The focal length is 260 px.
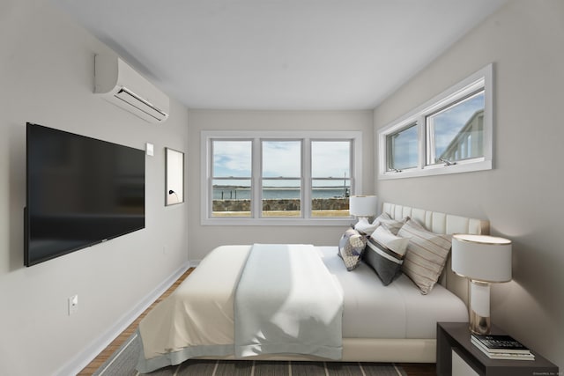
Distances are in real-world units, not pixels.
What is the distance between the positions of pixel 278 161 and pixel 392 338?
125 inches

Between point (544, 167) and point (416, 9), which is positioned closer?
point (544, 167)

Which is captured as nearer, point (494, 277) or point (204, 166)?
point (494, 277)

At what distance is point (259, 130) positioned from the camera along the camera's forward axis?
435 cm

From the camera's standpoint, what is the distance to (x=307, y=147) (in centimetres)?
440

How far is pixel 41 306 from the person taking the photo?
1.71 meters

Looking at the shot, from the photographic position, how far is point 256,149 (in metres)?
4.43

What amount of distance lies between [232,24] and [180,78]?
1313 mm

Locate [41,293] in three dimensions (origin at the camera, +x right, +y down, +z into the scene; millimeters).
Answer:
(-1585, 698, 1715)

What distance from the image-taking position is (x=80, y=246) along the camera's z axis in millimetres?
1896

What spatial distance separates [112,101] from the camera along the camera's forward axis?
2.37 metres

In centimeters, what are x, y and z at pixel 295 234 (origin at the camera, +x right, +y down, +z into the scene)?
(23, 79, 441)

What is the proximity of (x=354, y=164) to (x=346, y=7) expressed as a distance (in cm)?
281

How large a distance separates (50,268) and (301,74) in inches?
112

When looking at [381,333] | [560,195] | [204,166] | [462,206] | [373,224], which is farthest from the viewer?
[204,166]

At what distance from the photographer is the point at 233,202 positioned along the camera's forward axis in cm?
456

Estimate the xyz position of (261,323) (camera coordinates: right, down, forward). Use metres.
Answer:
(-0.15, 0.97, 1.86)

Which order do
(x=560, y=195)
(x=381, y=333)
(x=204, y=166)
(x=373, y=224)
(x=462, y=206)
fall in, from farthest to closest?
1. (x=204, y=166)
2. (x=373, y=224)
3. (x=462, y=206)
4. (x=381, y=333)
5. (x=560, y=195)

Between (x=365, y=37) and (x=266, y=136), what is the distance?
2395 mm

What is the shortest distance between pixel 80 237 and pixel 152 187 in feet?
4.50

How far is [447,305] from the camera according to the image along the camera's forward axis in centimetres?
190

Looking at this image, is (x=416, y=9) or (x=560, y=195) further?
(x=416, y=9)

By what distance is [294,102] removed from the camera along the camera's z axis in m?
3.93
